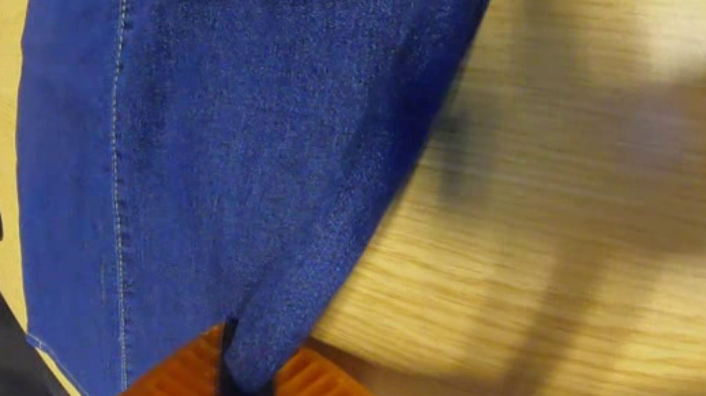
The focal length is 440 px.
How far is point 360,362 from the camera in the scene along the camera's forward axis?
4.74 inches

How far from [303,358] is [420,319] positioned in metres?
0.036

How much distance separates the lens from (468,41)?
0.295 ft

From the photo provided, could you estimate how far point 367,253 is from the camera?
0.114m

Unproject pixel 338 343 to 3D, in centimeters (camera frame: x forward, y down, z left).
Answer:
(12.3, 4.9, 0.2)

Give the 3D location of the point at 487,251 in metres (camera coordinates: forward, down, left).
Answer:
(0.096, 0.014, -0.031)

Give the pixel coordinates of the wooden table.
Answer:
(665, 196)

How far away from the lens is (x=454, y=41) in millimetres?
91

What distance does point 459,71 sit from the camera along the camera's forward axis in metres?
0.093

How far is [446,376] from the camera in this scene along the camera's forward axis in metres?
0.106

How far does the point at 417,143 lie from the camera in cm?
10.1

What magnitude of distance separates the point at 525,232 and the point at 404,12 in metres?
0.062

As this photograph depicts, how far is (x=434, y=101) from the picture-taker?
0.319 feet

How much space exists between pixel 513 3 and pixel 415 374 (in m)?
0.106

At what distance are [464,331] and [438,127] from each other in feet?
0.183

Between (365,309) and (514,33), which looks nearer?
(514,33)
